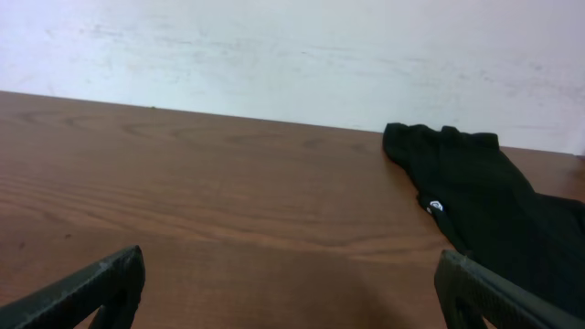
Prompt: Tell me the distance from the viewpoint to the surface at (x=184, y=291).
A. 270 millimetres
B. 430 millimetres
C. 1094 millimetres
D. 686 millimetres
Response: A

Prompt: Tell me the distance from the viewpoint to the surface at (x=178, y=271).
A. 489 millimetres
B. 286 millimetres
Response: B

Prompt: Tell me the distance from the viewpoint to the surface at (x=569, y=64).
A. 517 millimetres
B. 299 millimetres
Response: A

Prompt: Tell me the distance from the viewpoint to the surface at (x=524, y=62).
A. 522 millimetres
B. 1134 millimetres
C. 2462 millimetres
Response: A

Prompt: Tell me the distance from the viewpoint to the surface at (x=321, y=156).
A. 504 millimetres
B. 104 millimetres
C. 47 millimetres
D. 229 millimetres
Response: A

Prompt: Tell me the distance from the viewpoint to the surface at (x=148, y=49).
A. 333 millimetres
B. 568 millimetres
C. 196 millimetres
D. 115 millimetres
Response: B

